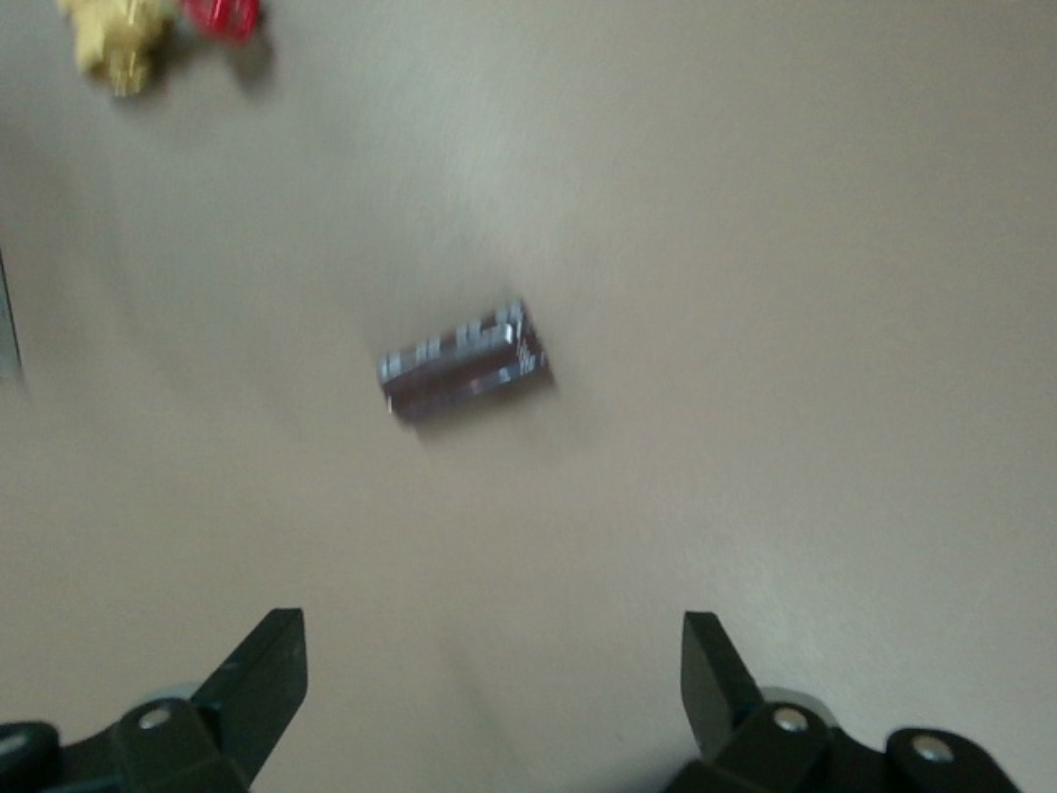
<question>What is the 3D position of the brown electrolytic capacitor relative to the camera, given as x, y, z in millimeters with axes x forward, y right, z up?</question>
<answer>(236, -15, 19)</answer>
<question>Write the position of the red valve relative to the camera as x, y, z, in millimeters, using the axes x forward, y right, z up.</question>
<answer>(248, -116, 147)</answer>
